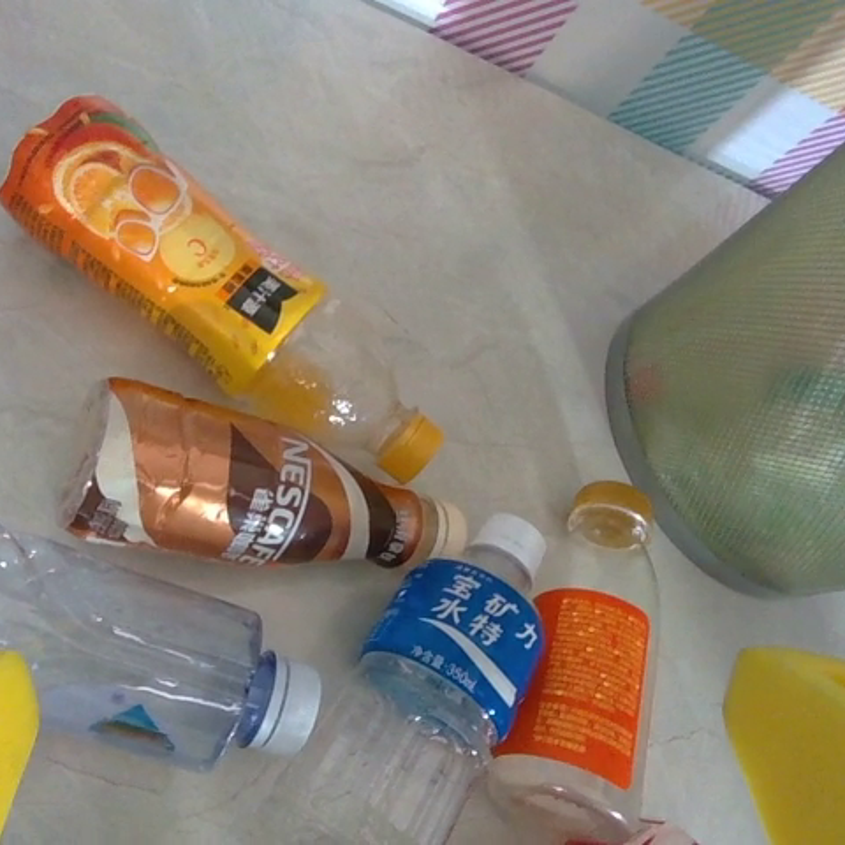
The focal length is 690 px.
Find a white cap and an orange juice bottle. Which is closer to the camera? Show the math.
White cap: pixel (284, 731), depth ≈ 23.2 cm
Orange juice bottle: pixel (92, 189), depth ≈ 26.0 cm
Compare the depths: 23.2 < 26.0
Answer: white cap
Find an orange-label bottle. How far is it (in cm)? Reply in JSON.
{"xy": [581, 712], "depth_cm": 26.6}
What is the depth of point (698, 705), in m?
0.368
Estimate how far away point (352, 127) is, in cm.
42.1
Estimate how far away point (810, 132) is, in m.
0.596
